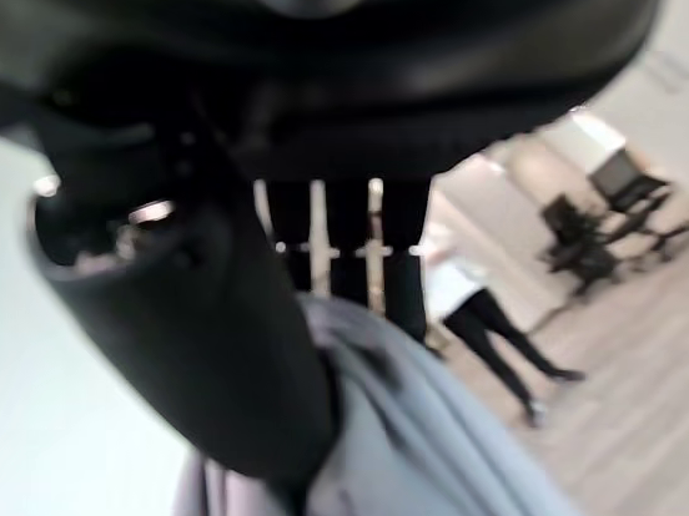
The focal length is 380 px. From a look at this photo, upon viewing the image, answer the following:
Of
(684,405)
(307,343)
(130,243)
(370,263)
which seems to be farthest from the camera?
(684,405)

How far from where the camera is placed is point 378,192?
11.3cm

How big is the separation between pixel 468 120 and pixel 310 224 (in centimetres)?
7.1

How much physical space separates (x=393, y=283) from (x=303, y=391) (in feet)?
0.189

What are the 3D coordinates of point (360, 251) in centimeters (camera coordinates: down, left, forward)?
(-0.2, -0.5, 13.1)

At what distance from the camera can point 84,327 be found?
0.068 m

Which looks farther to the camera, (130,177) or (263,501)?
(263,501)

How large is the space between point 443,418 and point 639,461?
166.4cm

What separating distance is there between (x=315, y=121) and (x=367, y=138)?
1.1 centimetres

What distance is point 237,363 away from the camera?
0.073 meters

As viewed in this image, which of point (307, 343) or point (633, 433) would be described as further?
point (633, 433)

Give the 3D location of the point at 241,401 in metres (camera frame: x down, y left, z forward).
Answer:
(0.030, 0.021, 0.077)

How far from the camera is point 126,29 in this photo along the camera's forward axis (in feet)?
0.166

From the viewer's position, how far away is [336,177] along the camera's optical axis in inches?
3.42

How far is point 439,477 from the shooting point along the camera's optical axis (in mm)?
87

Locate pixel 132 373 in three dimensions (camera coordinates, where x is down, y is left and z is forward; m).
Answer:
(0.023, 0.042, 0.074)

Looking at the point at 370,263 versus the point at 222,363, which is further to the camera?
the point at 370,263

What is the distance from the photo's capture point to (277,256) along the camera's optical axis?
7.8 centimetres

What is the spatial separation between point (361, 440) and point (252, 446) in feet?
0.082

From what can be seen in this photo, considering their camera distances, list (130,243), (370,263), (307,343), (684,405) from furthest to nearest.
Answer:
(684,405) → (370,263) → (307,343) → (130,243)

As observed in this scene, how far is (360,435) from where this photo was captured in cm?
8.9

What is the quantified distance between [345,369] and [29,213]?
73 mm

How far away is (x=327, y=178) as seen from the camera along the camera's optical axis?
0.287 feet
